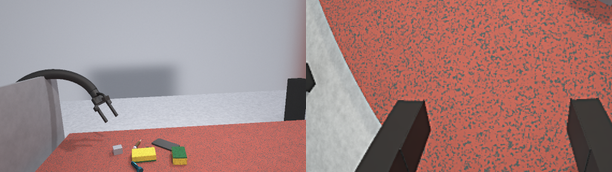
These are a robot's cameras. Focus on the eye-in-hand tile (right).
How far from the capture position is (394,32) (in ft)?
0.95

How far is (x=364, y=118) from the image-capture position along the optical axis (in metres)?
1.32

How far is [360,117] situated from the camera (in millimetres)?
1328

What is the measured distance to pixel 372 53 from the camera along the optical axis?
298mm

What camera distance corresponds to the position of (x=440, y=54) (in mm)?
265

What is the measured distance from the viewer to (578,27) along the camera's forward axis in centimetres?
21.8

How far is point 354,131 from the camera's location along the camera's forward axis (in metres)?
1.33

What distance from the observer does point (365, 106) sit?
52.07 inches

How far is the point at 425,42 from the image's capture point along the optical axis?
0.27 meters
